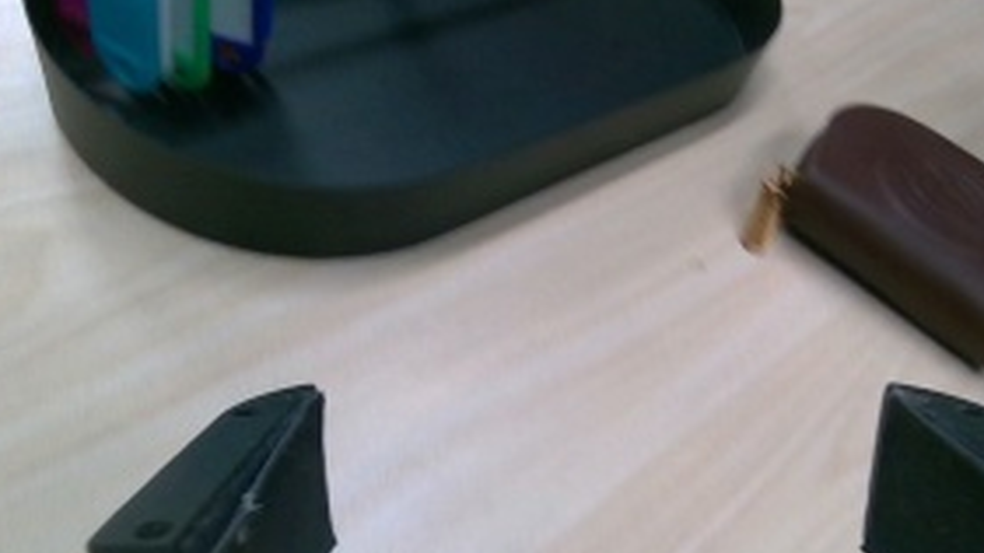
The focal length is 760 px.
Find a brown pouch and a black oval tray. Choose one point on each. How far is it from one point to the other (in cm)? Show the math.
Brown pouch: pixel (898, 204), depth ≈ 26.7 cm
Black oval tray: pixel (460, 78), depth ≈ 28.0 cm
Difference across the image ≈ 16.3 cm
Depth difference = 28.0 - 26.7 = 1.3 cm
Distance = √(difference across the image² + depth difference²) = √(16.3² + 1.3²) = 16.4 cm
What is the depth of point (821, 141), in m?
0.278
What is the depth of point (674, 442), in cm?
22.0
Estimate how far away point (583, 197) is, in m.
0.265
